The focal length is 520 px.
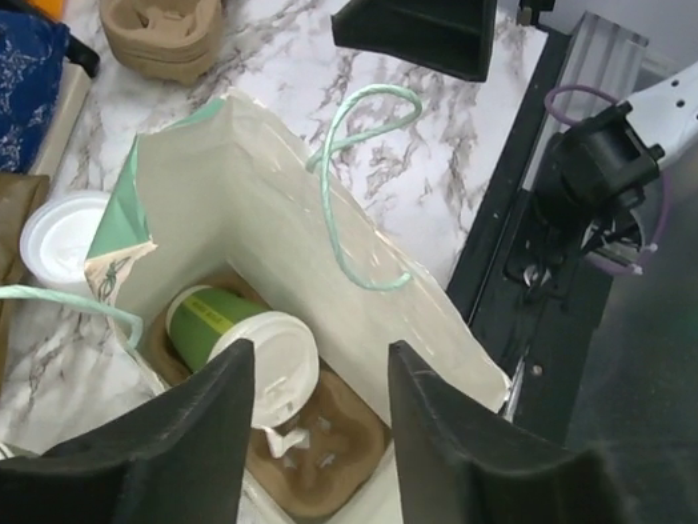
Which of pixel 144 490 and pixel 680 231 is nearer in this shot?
pixel 144 490

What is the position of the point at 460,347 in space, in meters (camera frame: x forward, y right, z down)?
(0.252, 0.054, 0.041)

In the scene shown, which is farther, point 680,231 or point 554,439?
point 680,231

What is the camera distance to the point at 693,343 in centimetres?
54.8

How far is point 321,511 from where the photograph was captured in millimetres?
416

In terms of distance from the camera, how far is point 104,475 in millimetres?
56

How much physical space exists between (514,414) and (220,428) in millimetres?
446

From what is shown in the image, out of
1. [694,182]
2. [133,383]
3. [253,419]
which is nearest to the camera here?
[253,419]

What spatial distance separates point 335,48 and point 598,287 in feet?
1.327

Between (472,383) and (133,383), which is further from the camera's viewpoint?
(133,383)

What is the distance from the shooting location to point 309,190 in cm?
28.5

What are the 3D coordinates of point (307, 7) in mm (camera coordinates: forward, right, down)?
(645, -51, -309)

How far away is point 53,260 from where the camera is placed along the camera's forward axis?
0.426m

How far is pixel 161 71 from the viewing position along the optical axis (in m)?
0.522

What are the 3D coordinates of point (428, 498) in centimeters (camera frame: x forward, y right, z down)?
(8.4, 1.3, 3.9)

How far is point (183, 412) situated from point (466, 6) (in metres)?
0.204

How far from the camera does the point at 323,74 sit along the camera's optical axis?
24.08 inches

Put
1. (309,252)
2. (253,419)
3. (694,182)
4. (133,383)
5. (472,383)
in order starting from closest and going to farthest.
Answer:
(472,383) < (309,252) < (253,419) < (133,383) < (694,182)

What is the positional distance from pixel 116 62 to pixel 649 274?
2.068 ft

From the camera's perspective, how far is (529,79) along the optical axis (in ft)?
2.152

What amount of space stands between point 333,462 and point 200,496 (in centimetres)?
36.7

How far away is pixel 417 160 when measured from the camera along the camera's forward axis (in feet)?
1.927

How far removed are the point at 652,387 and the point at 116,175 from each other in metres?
0.585
